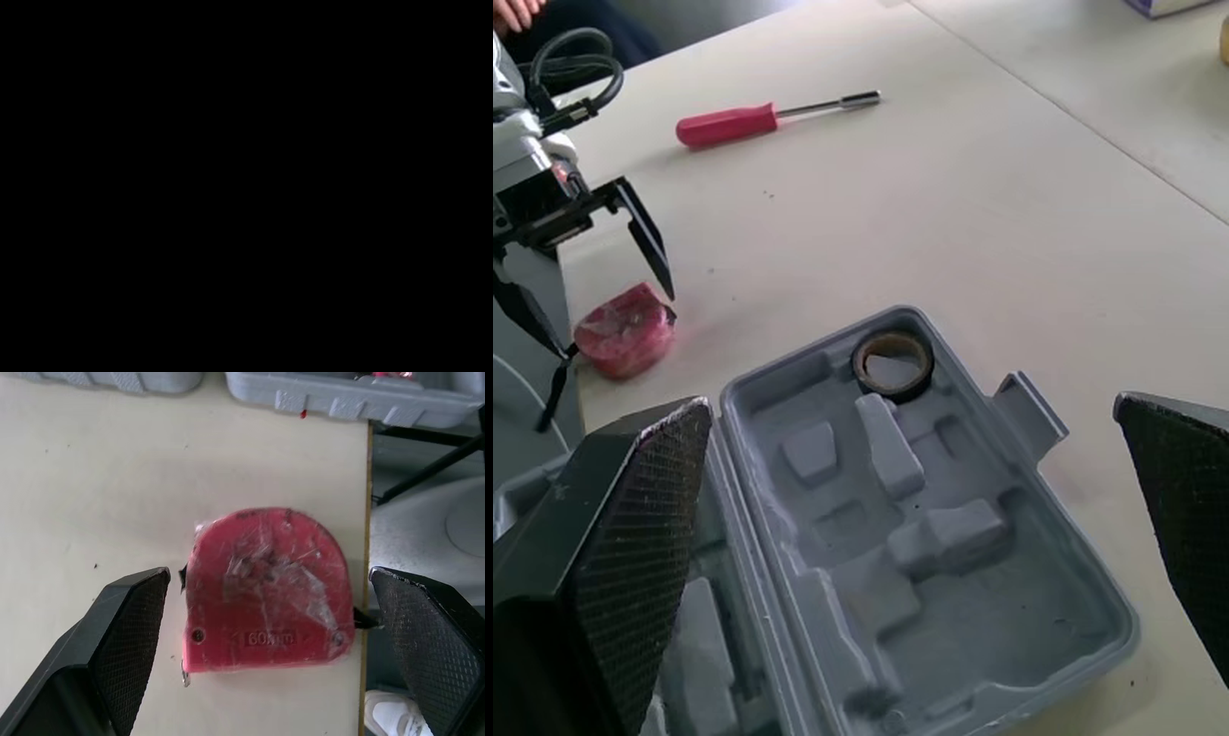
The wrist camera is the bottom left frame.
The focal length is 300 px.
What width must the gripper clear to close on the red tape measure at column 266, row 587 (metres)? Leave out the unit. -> 0.054
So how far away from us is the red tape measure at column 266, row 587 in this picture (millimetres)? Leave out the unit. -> 96
